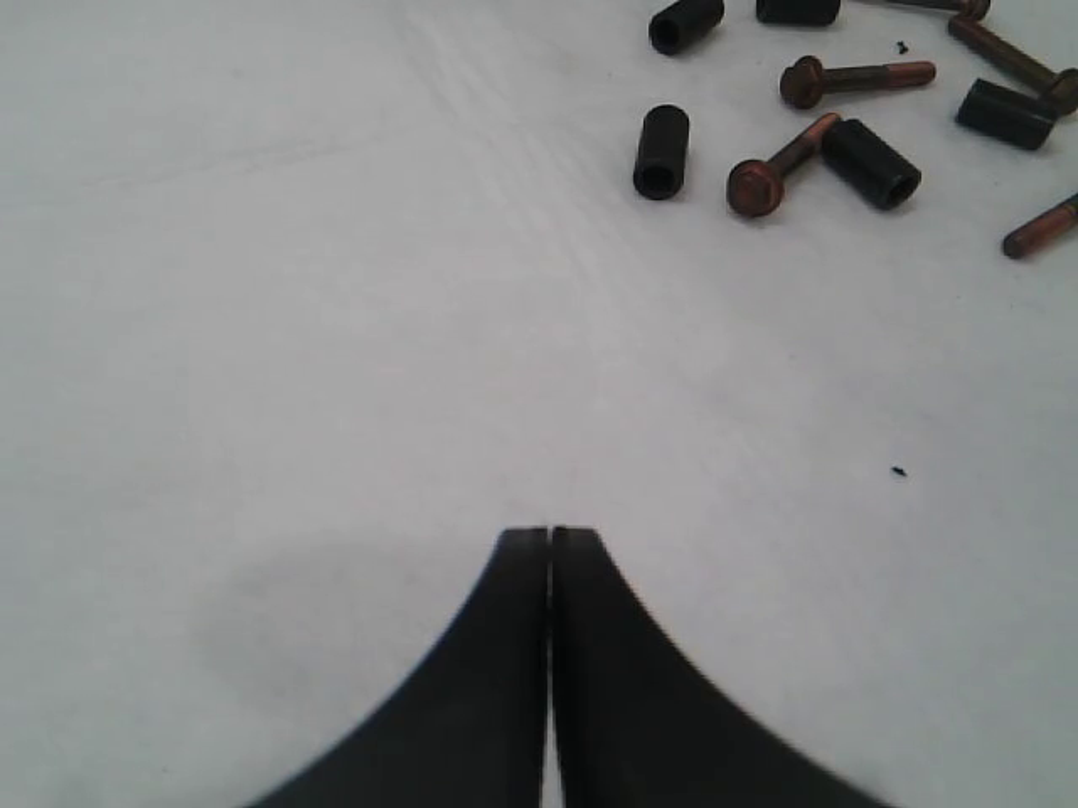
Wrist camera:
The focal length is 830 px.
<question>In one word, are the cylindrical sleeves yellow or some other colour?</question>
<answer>Black</answer>
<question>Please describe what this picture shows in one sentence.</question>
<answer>Several reddish-brown bolts and black cylindrical sleeves lie on a pale surface toward the upper right, with dark gripper fingers visible at the bottom.</answer>
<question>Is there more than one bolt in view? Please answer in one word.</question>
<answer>Yes</answer>
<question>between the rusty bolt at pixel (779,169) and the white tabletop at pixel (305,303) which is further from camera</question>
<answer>the rusty bolt</answer>
